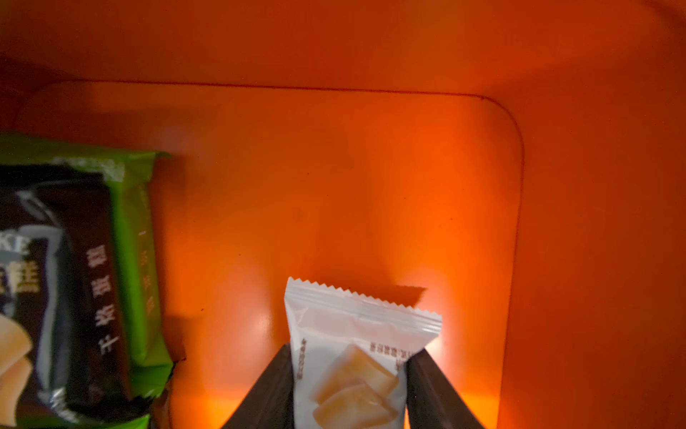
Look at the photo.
Depth estimate for the white packet near (363, 319), please. Report lengths in centimeters. 7.7cm
Between the black packet near (74, 297) and the spot at (302, 263), how much farther out is the latter (centimeters)? 3.3cm
what depth is the spot at (325, 307) at
Report lengths in centimeters. 7.8cm
From where the camera stands, is the spot at (313, 187) or the spot at (277, 393) closer? The spot at (277, 393)
I want to know how far the black packet near (74, 297) is from the white packet near (363, 319). Report lengths in centimeters. 7.8cm
